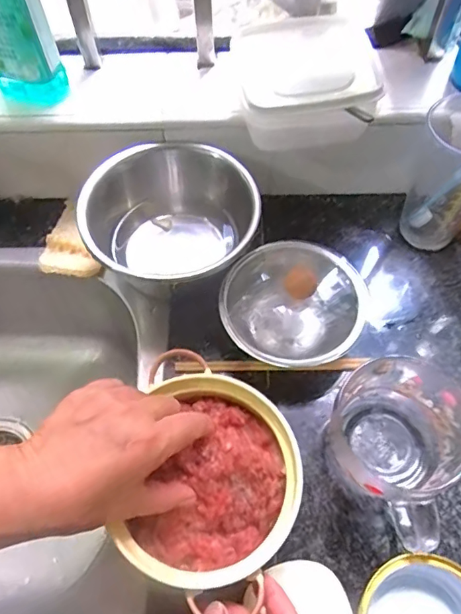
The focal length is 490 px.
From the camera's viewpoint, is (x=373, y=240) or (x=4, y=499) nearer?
(x=4, y=499)

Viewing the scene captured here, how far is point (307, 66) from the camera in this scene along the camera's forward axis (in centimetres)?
53.4

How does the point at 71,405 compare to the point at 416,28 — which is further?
the point at 416,28

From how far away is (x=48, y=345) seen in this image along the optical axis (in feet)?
2.203

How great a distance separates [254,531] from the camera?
0.380 meters

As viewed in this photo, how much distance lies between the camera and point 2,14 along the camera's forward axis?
443 millimetres

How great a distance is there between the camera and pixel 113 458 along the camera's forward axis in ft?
1.000

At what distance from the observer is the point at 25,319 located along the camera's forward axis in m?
0.658

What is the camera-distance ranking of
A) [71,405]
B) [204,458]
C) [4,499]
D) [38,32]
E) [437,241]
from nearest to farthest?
[4,499] < [71,405] < [204,458] < [38,32] < [437,241]

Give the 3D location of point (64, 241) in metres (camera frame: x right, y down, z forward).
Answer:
(-0.185, -0.073, 0.548)

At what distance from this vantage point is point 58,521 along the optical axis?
0.960ft

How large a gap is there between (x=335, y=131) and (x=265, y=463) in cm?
31.7

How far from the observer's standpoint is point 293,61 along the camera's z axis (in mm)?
529

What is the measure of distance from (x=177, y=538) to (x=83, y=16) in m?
0.517

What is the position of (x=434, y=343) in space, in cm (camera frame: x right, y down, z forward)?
(20.7, 3.7, 49.8)

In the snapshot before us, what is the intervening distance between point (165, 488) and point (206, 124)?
36.2 cm

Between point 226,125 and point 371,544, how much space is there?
0.420 meters

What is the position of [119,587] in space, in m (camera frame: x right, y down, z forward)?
(-0.088, 0.223, 0.392)

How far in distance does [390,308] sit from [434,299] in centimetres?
5.1

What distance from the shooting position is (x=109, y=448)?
306 millimetres

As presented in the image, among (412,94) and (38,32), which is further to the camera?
(412,94)

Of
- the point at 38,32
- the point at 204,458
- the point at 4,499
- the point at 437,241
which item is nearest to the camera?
the point at 4,499

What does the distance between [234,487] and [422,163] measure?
15.21 inches
